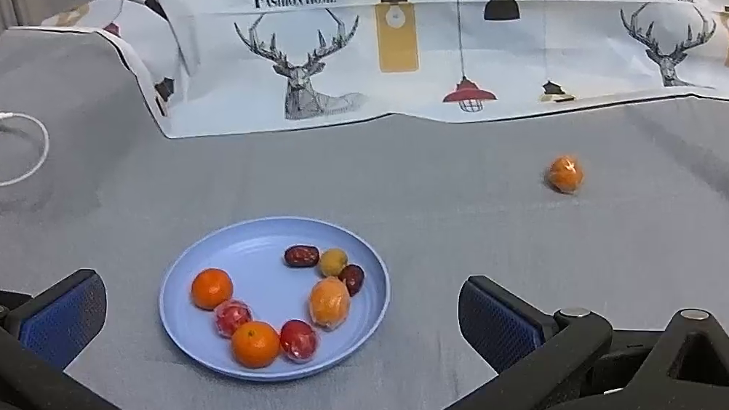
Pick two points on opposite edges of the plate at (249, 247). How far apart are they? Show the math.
Actual size ≈ 19.7 cm
Opposite edges: (158, 299), (388, 299)
Size in pixels = 388 − 158 = 230 px
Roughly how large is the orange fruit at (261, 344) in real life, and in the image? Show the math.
Actual size ≈ 3.7 cm
Opposite edges: (231, 344), (279, 344)
Size in pixels = 279 − 231 = 48 px
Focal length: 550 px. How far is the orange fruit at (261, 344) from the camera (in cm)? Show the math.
Depth = focal length × actual size ÷ size in pixels = 550 × 3.7 ÷ 48 = 42.4 cm
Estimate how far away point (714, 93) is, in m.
0.67
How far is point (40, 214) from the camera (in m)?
0.49
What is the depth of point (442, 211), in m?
0.56
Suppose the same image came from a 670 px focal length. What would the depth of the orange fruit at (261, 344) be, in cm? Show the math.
Depth = focal length × actual size ÷ size in pixels = 670 × 3.7 ÷ 48 = 51.6 cm
